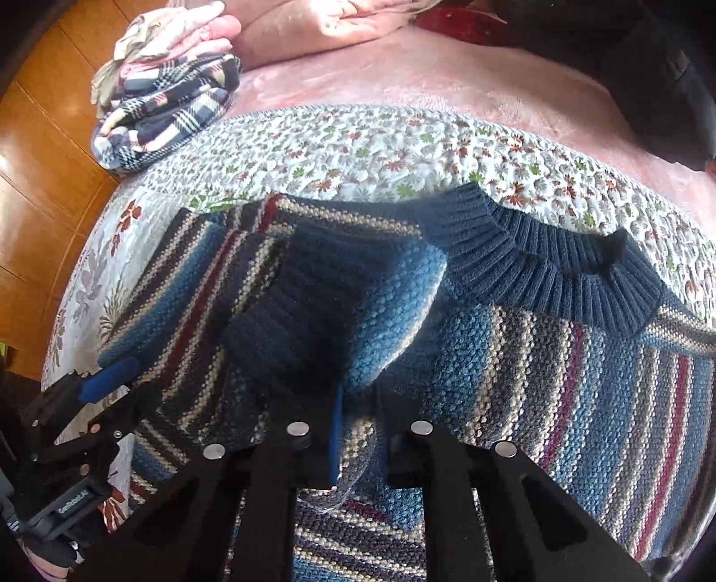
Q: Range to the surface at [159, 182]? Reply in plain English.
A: The surface at [159, 182] has a depth from the camera of 320 millimetres.
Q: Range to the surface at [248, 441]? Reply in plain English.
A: The surface at [248, 441] has a depth from the camera of 130 millimetres.
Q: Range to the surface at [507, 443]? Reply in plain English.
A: The surface at [507, 443] has a depth from the camera of 68 millimetres.
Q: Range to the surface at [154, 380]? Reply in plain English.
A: The surface at [154, 380] has a depth from the camera of 160 millimetres.
